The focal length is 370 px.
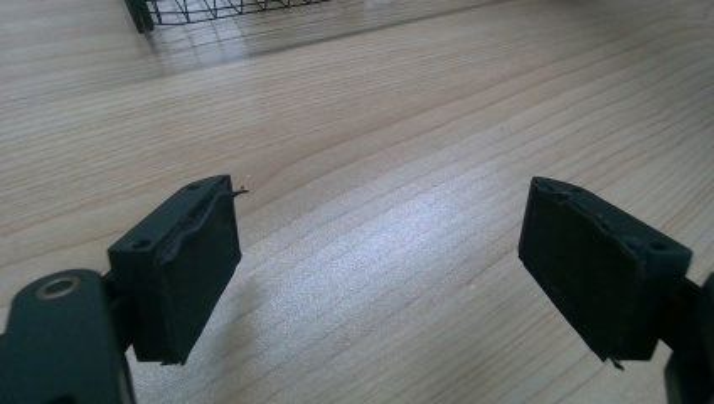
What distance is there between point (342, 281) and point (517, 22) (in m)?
0.209

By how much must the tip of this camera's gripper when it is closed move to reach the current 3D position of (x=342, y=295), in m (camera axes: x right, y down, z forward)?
(-0.015, 0.030, 0.013)

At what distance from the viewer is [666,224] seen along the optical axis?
161mm

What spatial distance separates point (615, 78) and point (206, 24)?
235 millimetres

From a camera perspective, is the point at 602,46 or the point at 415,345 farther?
the point at 602,46

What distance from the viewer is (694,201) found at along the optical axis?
17.1cm

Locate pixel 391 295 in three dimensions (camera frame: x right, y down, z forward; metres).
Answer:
(0.012, 0.032, 0.126)

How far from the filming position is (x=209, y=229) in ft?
0.276

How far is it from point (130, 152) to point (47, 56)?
2.76 inches

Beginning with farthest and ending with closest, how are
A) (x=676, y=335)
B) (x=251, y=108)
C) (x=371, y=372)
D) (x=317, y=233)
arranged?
(x=251, y=108)
(x=317, y=233)
(x=371, y=372)
(x=676, y=335)

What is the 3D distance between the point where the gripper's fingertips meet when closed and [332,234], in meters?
0.032

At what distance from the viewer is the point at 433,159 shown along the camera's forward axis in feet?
0.531

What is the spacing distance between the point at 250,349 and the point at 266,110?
10.1 centimetres

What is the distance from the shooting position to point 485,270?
5.37 inches

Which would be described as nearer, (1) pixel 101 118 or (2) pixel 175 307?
(2) pixel 175 307

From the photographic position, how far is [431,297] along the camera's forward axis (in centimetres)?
12.8

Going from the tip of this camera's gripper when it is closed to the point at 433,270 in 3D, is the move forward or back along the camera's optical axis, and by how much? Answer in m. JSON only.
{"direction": "forward", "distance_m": 0.022}

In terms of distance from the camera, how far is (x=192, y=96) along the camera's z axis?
0.161 m

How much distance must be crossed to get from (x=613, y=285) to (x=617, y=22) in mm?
265

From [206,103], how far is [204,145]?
0.079ft

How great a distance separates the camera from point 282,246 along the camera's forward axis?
130mm

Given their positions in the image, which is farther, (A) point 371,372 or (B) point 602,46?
(B) point 602,46

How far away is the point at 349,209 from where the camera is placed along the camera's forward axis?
14.2 cm

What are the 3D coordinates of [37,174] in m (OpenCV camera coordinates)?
(-0.116, -0.010, 0.132)

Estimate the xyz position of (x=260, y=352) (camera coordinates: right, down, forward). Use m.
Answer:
(-0.030, 0.046, 0.111)

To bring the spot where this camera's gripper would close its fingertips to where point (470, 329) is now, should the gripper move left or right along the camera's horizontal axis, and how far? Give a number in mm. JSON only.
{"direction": "right", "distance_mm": 29}

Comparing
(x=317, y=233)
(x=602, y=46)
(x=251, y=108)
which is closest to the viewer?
(x=317, y=233)
